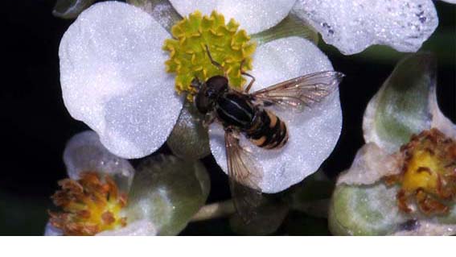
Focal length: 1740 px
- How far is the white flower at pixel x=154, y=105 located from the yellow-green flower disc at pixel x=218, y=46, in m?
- 0.01 metres
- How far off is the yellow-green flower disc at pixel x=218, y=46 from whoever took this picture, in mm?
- 170 millimetres
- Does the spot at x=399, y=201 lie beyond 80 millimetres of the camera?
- yes
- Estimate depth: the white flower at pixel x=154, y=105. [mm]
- 168 millimetres
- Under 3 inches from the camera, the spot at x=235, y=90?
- no
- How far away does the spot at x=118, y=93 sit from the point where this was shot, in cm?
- 17 centimetres
